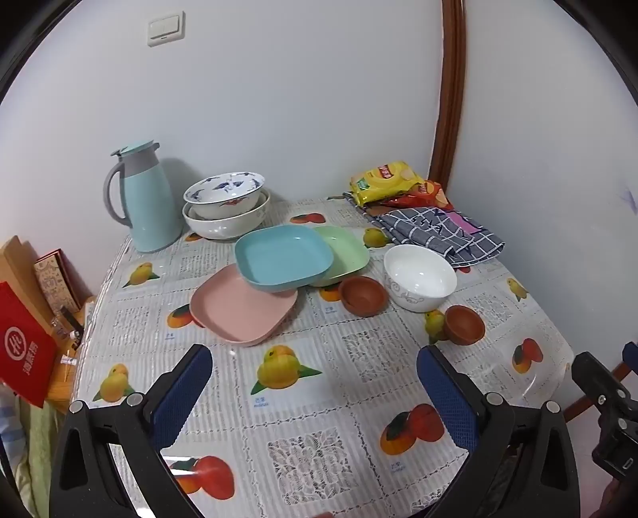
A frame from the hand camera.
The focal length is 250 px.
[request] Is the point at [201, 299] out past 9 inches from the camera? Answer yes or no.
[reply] Yes
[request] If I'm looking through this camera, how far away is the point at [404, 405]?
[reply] 25.1 centimetres
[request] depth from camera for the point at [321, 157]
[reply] 61.3 centimetres
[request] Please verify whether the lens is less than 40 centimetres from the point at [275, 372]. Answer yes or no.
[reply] Yes
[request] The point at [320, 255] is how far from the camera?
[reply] 38.2 centimetres
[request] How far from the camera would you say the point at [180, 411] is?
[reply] 7.2 centimetres
